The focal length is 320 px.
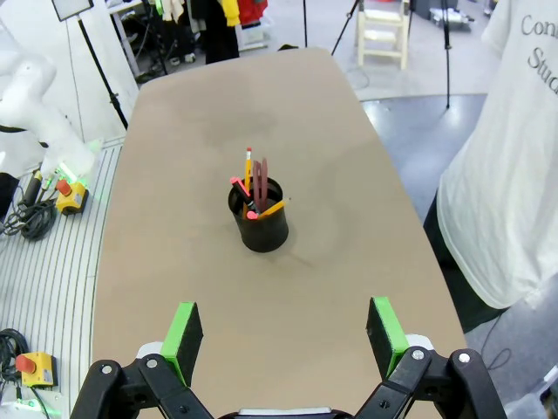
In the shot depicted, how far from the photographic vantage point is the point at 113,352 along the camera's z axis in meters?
0.445

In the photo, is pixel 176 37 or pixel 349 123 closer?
pixel 349 123

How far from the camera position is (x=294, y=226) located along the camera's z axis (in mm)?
544

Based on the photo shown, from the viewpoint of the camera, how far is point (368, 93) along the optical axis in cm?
228.7

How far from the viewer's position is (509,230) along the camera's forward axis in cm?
43.0

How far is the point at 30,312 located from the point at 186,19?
1750 millimetres

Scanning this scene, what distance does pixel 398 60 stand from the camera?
2.548 meters

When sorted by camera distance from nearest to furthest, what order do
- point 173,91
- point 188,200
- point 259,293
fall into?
1. point 259,293
2. point 188,200
3. point 173,91

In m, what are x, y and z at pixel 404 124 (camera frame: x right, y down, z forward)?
(0.890, -0.663, 2.053)

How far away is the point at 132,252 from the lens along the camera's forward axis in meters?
0.550

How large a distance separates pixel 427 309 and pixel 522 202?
22.9 cm

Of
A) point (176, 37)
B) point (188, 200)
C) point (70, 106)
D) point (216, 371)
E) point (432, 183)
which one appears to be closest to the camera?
point (216, 371)

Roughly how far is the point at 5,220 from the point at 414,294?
1.210m

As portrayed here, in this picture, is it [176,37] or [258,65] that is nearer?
[258,65]

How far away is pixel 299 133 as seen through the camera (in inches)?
26.60

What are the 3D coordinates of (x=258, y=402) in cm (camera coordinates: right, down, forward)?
(-2.9, 25.6, 39.0)

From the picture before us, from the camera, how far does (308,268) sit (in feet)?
1.635

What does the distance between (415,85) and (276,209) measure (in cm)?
246.7

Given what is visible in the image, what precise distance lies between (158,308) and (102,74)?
3.229 feet

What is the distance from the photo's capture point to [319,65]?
2.747 ft

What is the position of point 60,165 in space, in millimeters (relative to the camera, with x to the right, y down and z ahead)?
(-666, -161, 797)

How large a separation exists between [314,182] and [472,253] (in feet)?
1.129

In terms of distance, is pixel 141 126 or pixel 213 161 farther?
pixel 141 126
